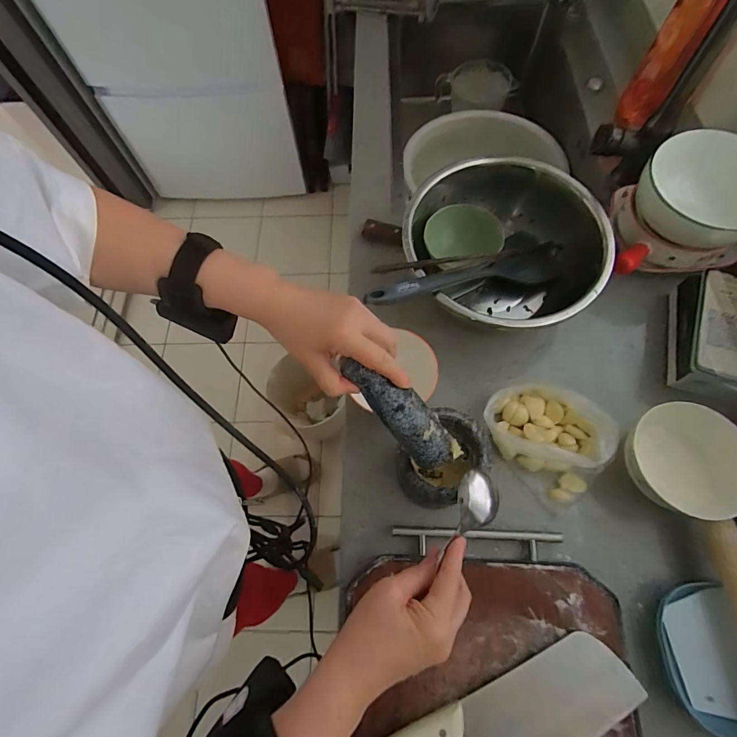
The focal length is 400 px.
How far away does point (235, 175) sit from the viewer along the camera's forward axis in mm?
1540

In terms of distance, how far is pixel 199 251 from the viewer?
1.048ft

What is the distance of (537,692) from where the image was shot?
39.8 cm

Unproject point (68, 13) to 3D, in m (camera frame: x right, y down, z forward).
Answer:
(-0.832, -0.984, 1.099)

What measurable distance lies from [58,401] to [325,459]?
1045 mm

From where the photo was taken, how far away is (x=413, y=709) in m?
0.40

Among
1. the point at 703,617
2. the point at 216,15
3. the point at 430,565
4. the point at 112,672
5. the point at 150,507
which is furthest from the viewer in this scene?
the point at 216,15

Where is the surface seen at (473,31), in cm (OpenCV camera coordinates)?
(28.1, -90.1, 106.1)

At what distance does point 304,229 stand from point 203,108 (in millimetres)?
529

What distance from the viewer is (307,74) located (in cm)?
140.8

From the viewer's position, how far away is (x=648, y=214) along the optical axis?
562mm

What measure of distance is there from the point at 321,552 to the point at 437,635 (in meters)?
0.93

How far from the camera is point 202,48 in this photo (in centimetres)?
118.7

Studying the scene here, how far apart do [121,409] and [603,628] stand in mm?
509

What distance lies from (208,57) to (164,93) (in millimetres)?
220

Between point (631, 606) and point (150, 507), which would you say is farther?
point (631, 606)

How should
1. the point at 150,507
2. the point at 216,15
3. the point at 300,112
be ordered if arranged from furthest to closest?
the point at 300,112, the point at 216,15, the point at 150,507

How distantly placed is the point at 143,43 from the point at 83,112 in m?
0.28

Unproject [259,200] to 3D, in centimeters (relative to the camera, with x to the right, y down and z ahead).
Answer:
(-46.3, -71.1, 168.3)

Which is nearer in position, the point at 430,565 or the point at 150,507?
the point at 150,507

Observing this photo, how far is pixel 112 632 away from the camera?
199mm

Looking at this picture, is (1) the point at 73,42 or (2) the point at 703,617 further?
(1) the point at 73,42

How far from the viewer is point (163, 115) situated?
136.6 centimetres
